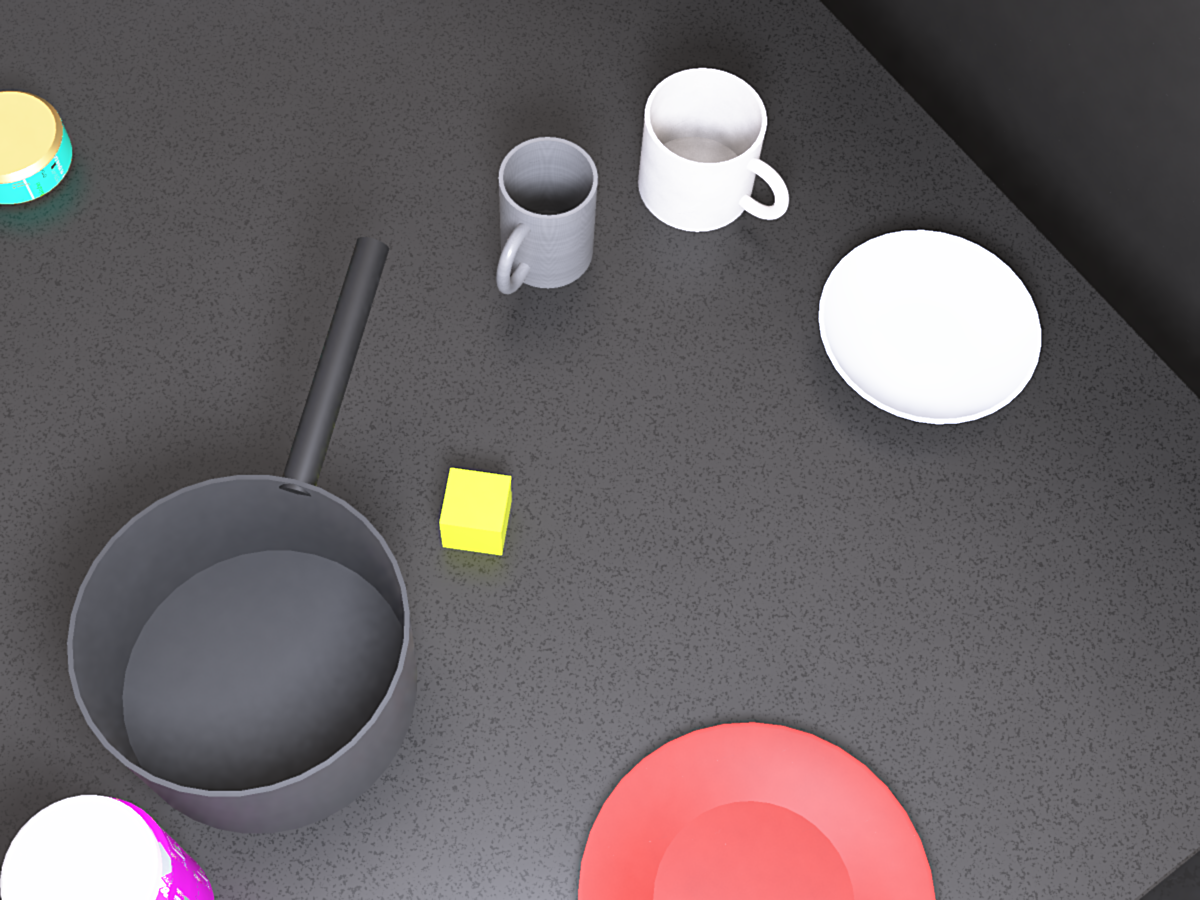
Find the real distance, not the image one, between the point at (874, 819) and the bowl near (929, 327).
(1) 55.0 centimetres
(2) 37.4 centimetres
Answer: (2)
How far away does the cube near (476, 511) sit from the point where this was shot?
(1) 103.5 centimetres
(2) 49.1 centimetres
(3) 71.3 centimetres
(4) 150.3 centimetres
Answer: (1)
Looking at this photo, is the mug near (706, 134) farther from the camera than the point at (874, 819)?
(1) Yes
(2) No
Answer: (1)
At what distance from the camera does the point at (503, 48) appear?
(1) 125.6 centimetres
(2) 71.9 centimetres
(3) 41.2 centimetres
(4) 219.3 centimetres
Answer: (1)
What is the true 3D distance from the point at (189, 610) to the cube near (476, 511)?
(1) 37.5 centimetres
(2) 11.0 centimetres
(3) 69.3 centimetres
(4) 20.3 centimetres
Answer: (4)
